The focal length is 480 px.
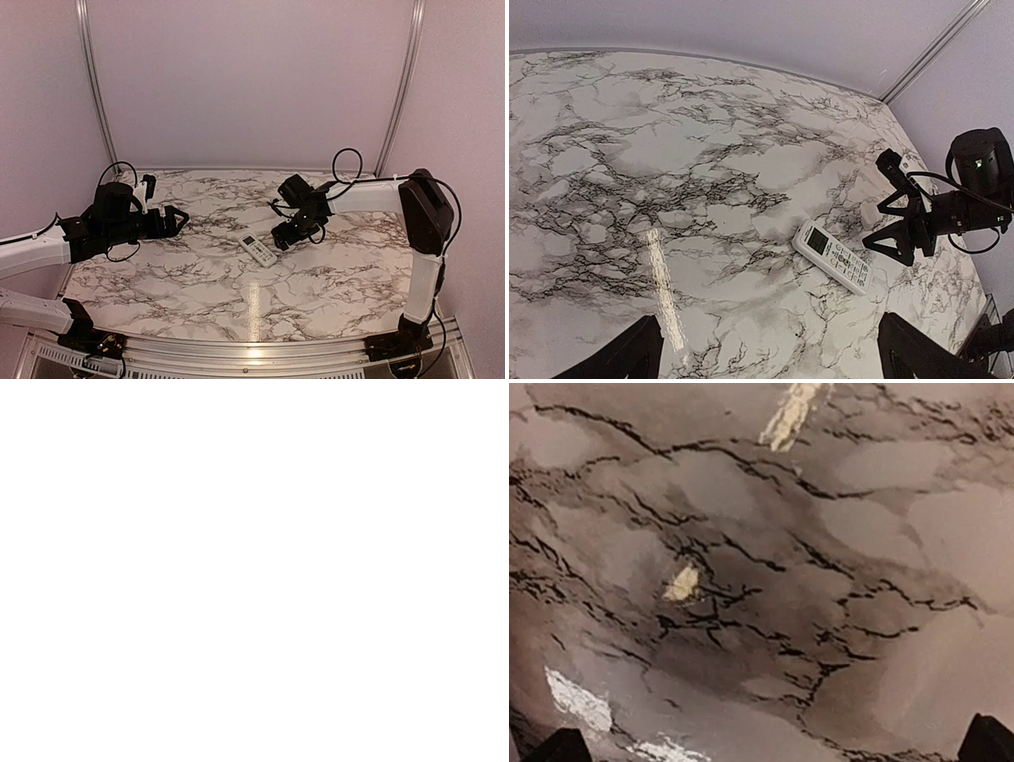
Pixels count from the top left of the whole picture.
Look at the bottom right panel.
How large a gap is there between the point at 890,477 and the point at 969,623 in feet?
0.147

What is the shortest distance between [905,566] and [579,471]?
0.083 metres

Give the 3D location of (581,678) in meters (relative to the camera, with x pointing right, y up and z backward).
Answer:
(-0.047, -0.029, -0.119)

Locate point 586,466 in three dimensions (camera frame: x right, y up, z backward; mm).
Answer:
(-42, 25, -109)

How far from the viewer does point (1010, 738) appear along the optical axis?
85 millimetres

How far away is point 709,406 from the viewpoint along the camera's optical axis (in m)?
0.107

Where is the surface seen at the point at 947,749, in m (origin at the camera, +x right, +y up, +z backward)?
(0.053, -0.052, -0.126)

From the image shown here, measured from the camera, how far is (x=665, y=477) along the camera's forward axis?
11.0 cm

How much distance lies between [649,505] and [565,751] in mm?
59

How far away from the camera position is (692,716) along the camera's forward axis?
121mm

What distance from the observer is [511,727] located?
0.398ft

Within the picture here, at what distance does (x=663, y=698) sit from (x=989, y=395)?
0.376 feet

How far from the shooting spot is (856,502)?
0.369ft

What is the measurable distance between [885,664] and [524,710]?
0.323ft

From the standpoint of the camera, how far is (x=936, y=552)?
115 mm

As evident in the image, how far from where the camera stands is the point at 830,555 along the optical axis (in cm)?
11.5

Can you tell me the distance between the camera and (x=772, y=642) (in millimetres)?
118
